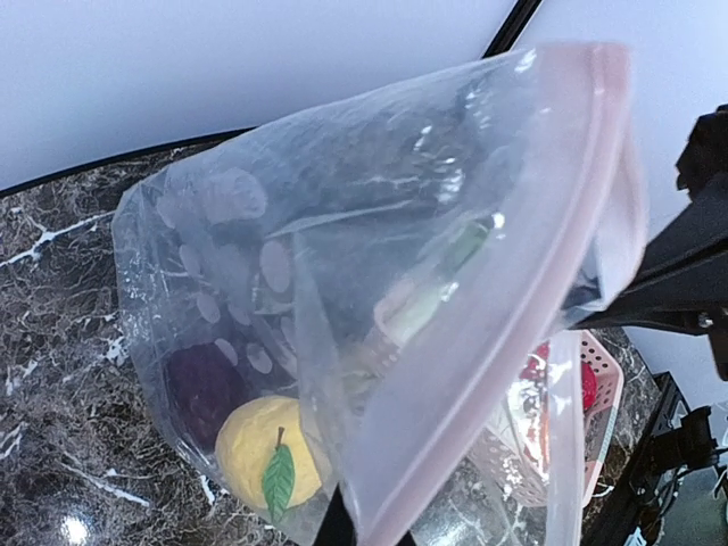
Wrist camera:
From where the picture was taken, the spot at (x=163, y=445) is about 0.285 m away.
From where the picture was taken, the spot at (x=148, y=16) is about 0.322 m away.
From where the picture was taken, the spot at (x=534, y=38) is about 0.632 m away.
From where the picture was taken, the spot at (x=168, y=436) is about 0.284 m away.
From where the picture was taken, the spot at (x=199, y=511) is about 0.264 m away.
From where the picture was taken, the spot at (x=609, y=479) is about 0.413 m away.
